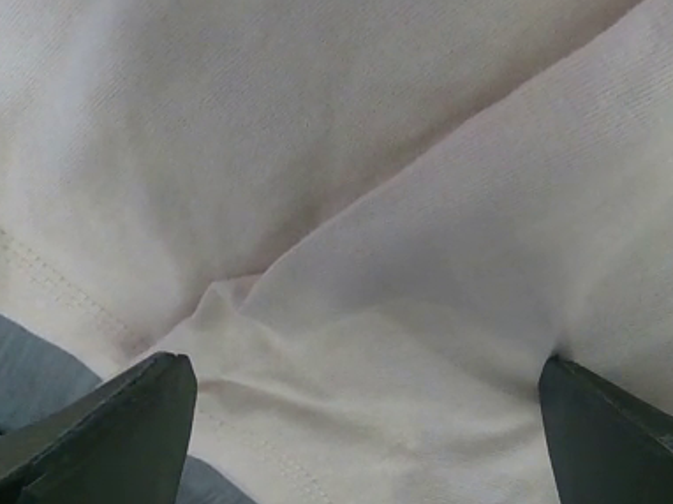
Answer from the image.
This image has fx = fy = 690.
Determine the axial distance between the fingertips and the tan cloth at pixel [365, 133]. Answer: The remaining forward travel before the fingers are even with the tan cloth is 1.0 inches.
